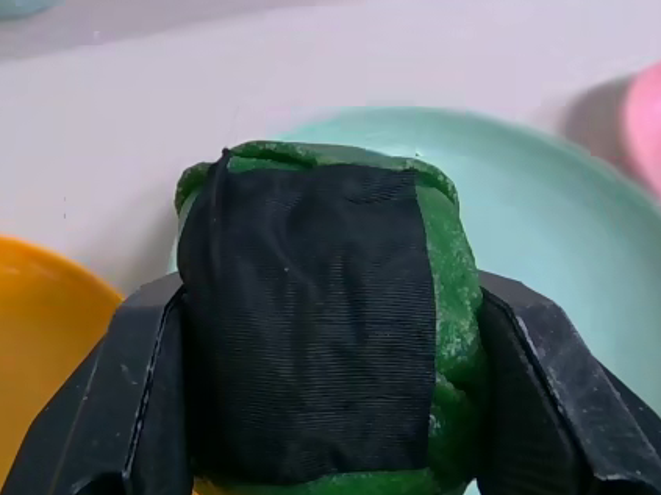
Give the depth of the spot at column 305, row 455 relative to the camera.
71 millimetres from the camera.

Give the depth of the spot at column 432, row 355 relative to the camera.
76 millimetres from the camera.

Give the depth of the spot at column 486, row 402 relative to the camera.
81 millimetres from the camera.

